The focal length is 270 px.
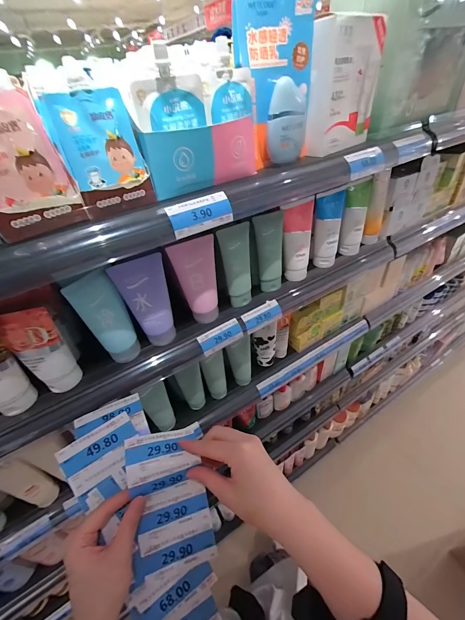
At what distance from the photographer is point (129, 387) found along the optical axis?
1.397 ft

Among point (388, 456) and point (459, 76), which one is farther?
point (388, 456)

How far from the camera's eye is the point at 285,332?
67.5 cm

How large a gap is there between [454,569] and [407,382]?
724mm

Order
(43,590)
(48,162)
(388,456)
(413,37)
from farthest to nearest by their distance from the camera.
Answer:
(388,456) → (43,590) → (413,37) → (48,162)

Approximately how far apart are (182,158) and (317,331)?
1.837ft

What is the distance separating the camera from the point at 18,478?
0.449 m

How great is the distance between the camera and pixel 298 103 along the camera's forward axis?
0.351 metres

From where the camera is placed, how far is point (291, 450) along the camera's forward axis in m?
1.113

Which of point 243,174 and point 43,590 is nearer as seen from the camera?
point 243,174

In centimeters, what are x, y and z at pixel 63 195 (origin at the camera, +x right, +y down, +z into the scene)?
(-17.5, -12.0, 27.7)

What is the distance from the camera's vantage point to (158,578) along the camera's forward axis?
0.288 meters

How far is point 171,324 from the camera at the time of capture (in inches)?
17.40

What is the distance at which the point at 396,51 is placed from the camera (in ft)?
1.286

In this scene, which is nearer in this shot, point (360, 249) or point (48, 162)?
point (48, 162)

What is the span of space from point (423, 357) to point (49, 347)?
163.4 centimetres

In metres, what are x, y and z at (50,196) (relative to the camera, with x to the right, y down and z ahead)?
(-0.178, -0.111, 0.260)

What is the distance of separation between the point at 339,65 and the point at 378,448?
1.645 metres

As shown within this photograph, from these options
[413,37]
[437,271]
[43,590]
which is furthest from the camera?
[437,271]

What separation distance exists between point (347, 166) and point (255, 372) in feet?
1.555

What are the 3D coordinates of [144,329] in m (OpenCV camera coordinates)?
(-0.139, 0.031, 0.420)

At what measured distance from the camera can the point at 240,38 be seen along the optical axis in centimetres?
30.5

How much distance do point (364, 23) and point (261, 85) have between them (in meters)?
0.161
